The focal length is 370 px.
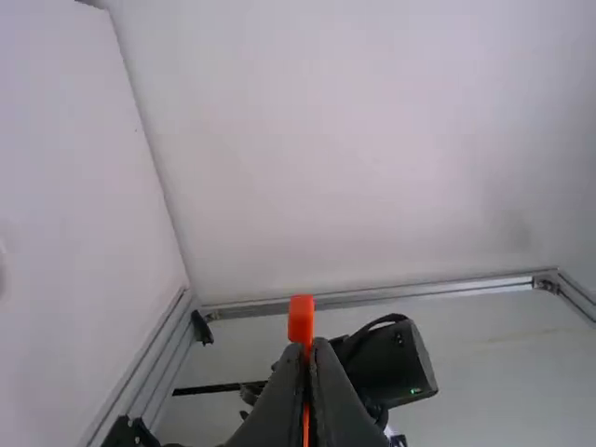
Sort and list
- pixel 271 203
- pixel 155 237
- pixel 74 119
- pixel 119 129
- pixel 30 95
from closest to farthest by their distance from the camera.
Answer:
pixel 30 95 → pixel 74 119 → pixel 119 129 → pixel 155 237 → pixel 271 203

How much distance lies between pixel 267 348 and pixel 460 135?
75.0cm

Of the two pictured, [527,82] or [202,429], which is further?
[202,429]

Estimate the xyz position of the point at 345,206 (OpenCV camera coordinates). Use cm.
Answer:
(10.3, -5.4, 94.8)

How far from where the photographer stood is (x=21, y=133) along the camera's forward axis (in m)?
0.525

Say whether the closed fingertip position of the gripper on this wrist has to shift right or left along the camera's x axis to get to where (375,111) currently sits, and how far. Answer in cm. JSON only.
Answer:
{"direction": "right", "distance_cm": 16.4}

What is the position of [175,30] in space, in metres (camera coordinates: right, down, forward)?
(-0.293, -0.442, 0.809)

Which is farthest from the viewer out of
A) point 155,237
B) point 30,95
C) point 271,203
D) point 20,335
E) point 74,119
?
point 271,203

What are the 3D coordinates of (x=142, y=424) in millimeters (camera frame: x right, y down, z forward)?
(-288, 348, 635)

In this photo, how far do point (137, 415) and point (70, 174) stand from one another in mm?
448

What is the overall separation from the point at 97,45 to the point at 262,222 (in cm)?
52.9

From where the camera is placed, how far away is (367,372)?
272 millimetres

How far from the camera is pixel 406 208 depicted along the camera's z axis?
0.944 metres

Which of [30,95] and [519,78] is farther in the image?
[519,78]

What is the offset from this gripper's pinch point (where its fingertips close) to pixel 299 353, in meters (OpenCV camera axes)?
(-0.002, -0.006, -0.012)

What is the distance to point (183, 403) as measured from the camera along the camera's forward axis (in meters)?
0.963

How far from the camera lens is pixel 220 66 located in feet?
2.738

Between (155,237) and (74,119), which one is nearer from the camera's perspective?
(74,119)

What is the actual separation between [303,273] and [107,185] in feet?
1.759

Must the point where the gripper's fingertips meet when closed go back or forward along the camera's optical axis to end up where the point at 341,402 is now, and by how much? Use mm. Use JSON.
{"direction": "back", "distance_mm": 33}

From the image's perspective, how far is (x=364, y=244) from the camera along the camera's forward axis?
98.5cm

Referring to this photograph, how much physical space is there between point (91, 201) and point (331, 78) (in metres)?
0.568

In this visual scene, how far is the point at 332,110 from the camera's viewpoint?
0.861 meters

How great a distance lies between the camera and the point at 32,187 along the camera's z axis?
530 millimetres

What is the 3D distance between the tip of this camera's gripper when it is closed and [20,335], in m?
0.558

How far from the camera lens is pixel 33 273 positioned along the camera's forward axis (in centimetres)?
51.4

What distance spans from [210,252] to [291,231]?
0.767ft
